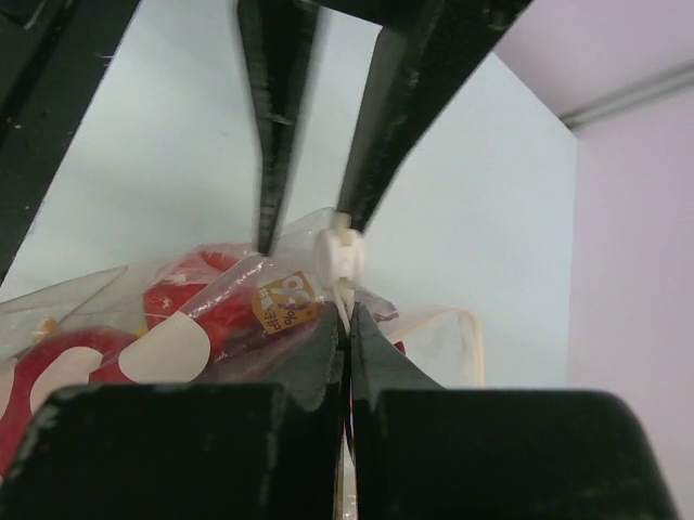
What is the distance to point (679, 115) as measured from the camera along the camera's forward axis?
0.66 metres

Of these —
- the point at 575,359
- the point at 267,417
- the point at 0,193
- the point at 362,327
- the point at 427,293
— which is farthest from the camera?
the point at 575,359

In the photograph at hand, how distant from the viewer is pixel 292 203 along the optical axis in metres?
0.40

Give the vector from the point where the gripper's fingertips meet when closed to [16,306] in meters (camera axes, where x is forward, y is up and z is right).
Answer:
(0.116, -0.011, -0.211)

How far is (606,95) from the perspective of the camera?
2.431 ft

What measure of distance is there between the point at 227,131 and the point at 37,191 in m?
0.15

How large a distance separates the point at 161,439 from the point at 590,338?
0.73m

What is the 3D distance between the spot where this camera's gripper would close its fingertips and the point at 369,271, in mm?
299

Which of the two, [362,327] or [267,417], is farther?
[362,327]

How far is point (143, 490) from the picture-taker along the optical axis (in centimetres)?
3.0

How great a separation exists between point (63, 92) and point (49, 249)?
0.12 meters

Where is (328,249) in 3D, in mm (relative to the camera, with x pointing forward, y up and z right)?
(130, 4, -7)

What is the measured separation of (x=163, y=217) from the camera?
332mm

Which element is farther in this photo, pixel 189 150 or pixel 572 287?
pixel 572 287

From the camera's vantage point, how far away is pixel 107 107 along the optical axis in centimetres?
31.9

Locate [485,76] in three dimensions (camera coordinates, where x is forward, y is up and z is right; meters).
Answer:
(0.631, 0.279, 0.200)

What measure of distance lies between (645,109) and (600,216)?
0.640ft

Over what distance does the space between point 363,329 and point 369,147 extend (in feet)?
0.16

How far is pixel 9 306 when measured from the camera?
26.5cm

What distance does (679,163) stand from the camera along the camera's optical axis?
0.63m

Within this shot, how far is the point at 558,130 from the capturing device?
0.74 meters

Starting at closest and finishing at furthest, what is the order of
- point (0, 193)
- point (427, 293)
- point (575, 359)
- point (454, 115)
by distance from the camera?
point (0, 193)
point (427, 293)
point (454, 115)
point (575, 359)

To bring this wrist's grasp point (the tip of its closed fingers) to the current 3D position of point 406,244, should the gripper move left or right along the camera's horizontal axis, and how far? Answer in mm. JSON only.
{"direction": "right", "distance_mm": 63}

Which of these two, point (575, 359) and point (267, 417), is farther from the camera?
point (575, 359)

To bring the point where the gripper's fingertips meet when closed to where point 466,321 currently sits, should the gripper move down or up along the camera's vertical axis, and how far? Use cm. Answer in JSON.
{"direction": "down", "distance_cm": 5.5}

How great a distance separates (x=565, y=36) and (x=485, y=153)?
25.0 cm

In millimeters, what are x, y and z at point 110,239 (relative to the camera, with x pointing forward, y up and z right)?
(308, 17, -177)
